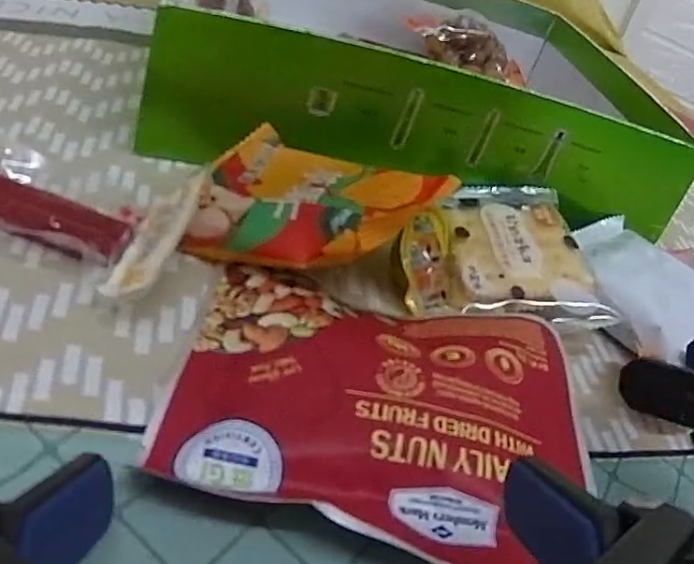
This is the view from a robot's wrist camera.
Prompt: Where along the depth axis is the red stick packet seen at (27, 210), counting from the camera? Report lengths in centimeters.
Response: 22.4 cm.

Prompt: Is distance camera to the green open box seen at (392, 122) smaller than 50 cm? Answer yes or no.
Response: Yes

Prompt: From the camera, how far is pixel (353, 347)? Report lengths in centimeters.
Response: Looks like 21.0 cm.

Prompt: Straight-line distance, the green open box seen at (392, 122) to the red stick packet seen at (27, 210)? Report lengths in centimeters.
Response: That's roughly 15.3 cm.

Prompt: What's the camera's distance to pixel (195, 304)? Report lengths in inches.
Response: It's about 8.9 in away.

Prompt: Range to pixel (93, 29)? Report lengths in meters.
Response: Somewhere near 0.380 m.

